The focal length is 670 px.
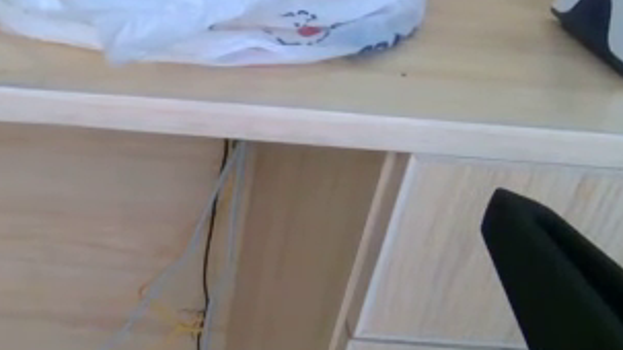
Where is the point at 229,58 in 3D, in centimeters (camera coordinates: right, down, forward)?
(-4.5, -6.1, 36.1)

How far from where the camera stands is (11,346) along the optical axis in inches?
39.56

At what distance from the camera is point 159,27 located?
28.5 cm

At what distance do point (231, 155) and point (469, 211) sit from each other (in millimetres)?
479

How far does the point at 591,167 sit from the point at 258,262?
0.44 m

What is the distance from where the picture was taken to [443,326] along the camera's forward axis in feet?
1.45

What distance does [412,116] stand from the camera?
352mm

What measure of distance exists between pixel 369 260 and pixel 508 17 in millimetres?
196

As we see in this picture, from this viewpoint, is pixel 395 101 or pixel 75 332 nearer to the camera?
pixel 395 101

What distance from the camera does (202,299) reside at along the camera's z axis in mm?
966

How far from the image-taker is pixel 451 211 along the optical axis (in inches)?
15.18

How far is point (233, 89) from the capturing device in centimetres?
34.5

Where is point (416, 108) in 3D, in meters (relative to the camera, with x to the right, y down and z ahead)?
(0.050, -0.033, 0.359)

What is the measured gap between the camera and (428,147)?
0.36 meters

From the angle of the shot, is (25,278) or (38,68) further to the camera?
(25,278)

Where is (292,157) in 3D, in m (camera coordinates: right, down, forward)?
(-0.019, -0.015, 0.611)

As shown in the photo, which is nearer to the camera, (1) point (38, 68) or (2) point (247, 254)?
(1) point (38, 68)

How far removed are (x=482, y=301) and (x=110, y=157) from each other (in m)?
0.55

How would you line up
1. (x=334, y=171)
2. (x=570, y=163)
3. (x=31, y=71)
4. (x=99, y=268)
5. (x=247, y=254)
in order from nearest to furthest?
1. (x=31, y=71)
2. (x=570, y=163)
3. (x=334, y=171)
4. (x=247, y=254)
5. (x=99, y=268)

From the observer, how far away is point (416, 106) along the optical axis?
36.1 centimetres

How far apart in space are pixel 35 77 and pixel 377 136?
0.18 meters

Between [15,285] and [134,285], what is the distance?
183 millimetres

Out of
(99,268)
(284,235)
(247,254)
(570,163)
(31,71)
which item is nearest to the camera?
(31,71)
